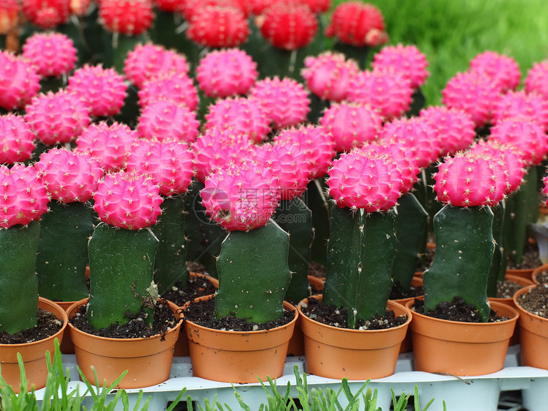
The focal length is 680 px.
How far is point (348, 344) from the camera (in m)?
1.966
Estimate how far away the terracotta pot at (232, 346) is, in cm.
191.3
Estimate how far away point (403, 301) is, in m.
2.211
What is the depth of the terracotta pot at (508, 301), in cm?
228.3
